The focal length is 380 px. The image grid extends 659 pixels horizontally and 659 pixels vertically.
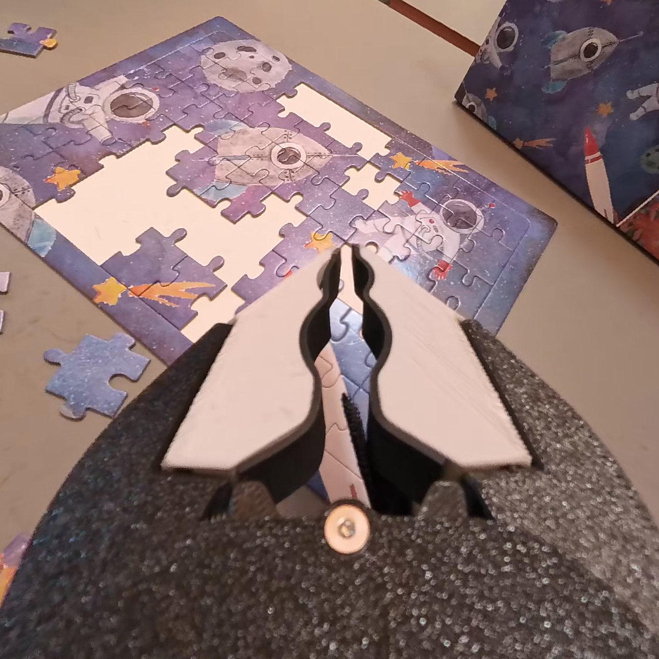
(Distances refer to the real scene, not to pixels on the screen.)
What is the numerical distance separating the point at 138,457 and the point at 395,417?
45mm

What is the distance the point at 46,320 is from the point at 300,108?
0.648 feet

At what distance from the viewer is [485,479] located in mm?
63

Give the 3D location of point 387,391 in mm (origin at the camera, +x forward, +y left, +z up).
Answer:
(78, -12, -12)

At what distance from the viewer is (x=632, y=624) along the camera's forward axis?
0.148 ft

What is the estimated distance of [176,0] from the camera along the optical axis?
281mm

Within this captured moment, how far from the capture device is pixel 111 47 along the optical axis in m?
0.254

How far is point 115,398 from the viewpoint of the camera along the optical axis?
17.1 centimetres

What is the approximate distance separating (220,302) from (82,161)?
0.401 ft

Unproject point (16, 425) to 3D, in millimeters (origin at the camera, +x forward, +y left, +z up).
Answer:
(166, 124, -36)

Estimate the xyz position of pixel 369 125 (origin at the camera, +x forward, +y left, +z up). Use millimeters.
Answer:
(251, -29, 146)

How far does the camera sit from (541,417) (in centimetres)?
7.1

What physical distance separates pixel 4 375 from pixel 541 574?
204 millimetres

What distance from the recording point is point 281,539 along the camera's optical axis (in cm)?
5.5

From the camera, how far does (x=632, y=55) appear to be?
186 millimetres

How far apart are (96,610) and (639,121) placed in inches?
11.85

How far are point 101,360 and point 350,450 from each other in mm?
117

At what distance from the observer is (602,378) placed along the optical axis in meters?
0.194
